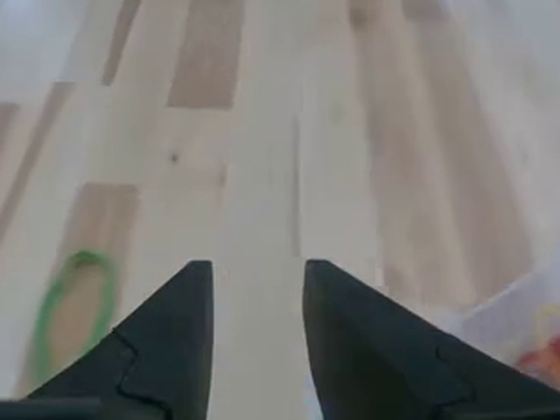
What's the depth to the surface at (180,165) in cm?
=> Depth: 36.8cm.
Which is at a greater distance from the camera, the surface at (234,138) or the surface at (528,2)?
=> The surface at (528,2) is further.
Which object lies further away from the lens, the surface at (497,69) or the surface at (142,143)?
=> My answer is the surface at (497,69).
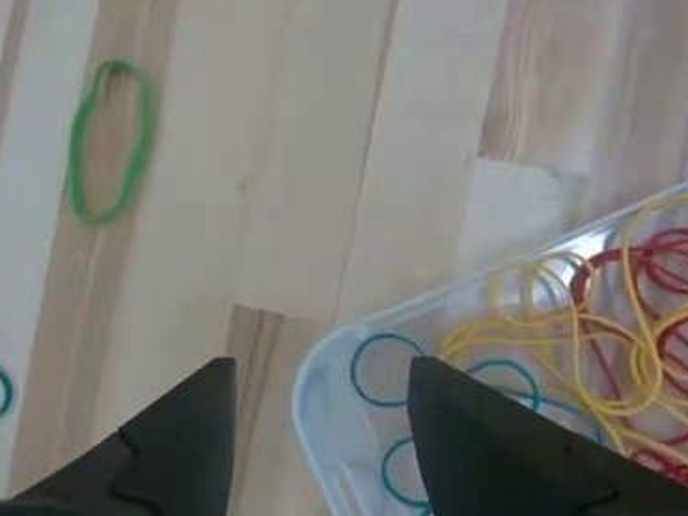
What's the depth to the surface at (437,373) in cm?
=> Depth: 10.0cm.
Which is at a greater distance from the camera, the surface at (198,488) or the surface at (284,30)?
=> The surface at (284,30) is further.
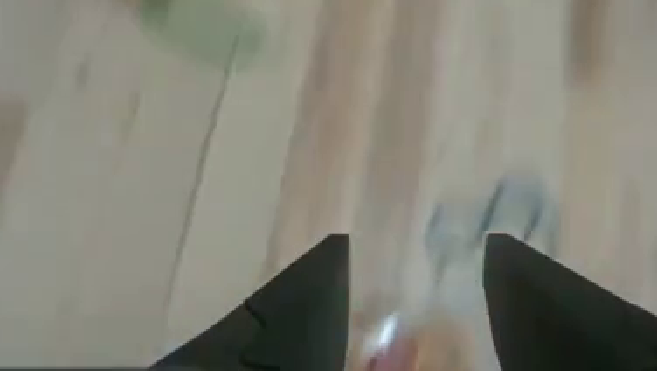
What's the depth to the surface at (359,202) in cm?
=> Depth: 33.6cm.
